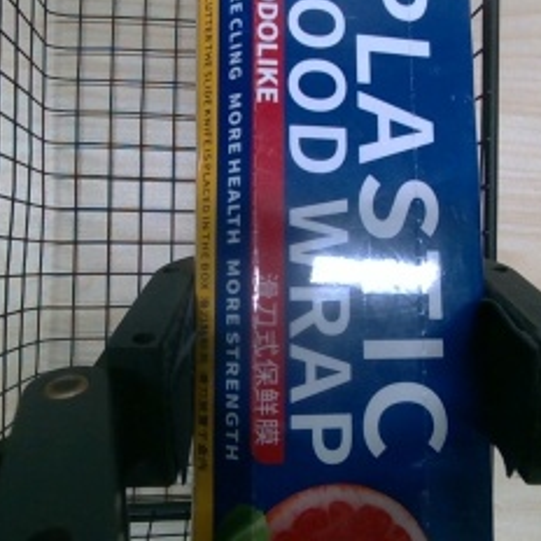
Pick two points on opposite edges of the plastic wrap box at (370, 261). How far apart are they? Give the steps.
True span ≈ 4.6 cm
Edge pixels: (199, 261), (481, 261)
Apparent span = 481 - 199 = 282 px
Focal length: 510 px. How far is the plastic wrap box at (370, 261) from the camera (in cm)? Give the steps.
Distance from the camera = focal length · true span / apparent span = 510 · 4.6 / 282 = 8.3 cm
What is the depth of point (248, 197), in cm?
8.1
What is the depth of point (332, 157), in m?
0.083
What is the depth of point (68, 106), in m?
0.202
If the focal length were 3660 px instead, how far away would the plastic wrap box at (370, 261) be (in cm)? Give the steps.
Distance from the camera = focal length · true span / apparent span = 3660 · 4.6 / 282 = 59.7 cm
